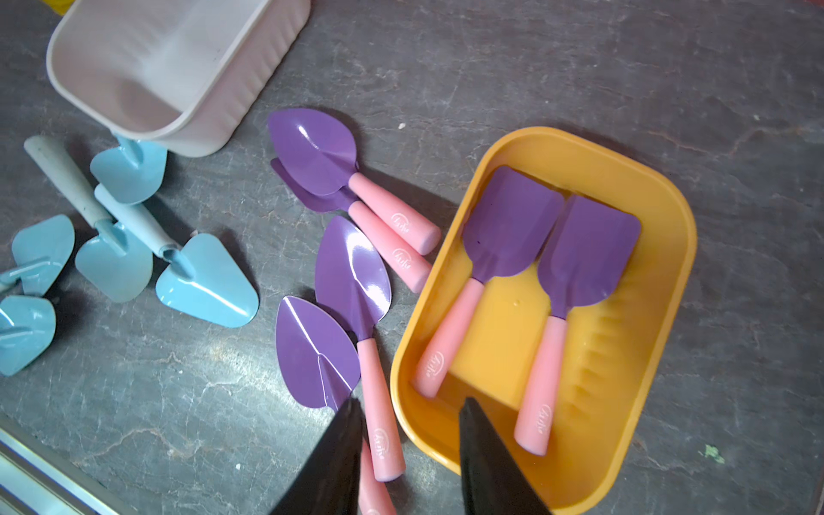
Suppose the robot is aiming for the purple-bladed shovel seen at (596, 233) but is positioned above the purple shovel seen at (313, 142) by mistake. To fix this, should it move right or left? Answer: right
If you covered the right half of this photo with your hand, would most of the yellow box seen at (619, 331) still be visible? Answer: no
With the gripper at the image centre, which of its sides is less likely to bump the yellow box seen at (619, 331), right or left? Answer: left
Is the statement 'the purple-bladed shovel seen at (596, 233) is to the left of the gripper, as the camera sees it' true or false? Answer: false
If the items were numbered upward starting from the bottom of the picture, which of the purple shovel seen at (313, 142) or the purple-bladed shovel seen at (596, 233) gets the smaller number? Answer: the purple-bladed shovel
